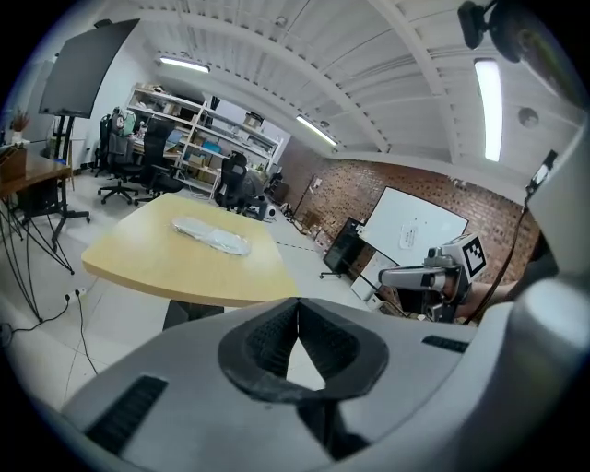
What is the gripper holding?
The gripper isn't holding anything.
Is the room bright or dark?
The room is bright, lit by long ceiling lights.
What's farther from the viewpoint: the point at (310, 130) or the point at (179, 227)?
The point at (310, 130).
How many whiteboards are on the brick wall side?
One large whiteboard
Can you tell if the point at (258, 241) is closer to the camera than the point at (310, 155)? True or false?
True.
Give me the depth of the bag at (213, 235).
1.5ft.
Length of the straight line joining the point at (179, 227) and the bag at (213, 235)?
0.4ft.
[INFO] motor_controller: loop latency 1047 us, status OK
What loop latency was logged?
1047 us
